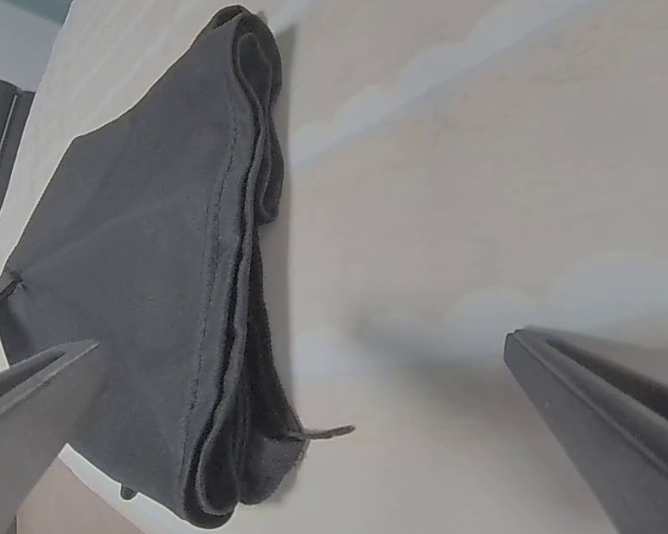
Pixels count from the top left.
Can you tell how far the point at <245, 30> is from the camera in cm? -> I'd estimate 16.5cm.
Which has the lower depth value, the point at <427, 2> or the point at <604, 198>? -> Closer: the point at <604, 198>
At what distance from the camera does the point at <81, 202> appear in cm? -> The point at <81, 202> sits about 27.7cm away.
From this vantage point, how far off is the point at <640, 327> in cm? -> About 8.4cm.
